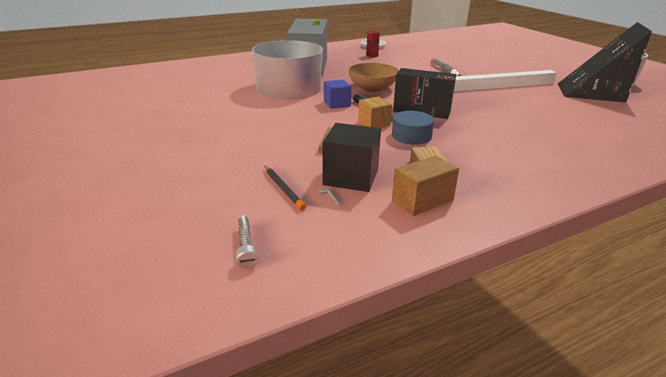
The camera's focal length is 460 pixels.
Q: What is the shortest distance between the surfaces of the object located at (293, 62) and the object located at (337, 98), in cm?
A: 3.0
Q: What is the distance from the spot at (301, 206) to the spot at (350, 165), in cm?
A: 7.3
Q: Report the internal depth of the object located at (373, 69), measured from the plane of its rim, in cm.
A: 2.9
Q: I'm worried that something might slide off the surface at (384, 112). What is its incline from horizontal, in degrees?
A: 90
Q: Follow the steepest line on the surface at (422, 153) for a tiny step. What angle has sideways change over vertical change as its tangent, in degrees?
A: 89
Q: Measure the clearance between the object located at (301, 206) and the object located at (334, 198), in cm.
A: 2.7
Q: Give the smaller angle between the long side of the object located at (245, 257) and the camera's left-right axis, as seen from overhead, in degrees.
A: 77
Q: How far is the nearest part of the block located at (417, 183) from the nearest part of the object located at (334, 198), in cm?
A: 5.5
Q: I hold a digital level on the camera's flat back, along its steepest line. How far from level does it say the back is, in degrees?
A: 59
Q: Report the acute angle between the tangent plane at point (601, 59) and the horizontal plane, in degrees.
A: 50
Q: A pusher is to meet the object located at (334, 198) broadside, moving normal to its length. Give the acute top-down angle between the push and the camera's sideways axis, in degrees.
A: 23
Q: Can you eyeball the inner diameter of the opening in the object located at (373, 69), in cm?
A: 8.3
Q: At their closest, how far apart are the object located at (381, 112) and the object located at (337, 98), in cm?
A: 5.6
